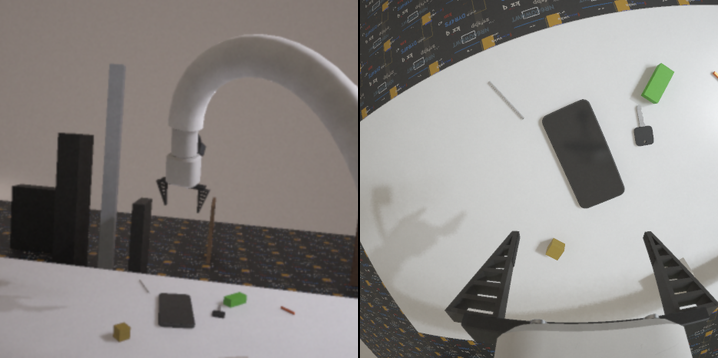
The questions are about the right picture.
tell me up or down in the wrist image to point at the cube @ (555, 249)
Answer in a sentence.

Nudge it down.

In which lateral direction, left or right, does the cube @ (555, 249) sit relative to the gripper? Tell me briefly.

Confirmed: left.

What's the distance between the gripper's fingertips and the phone? Tell me briefly.

approx 20.3 centimetres

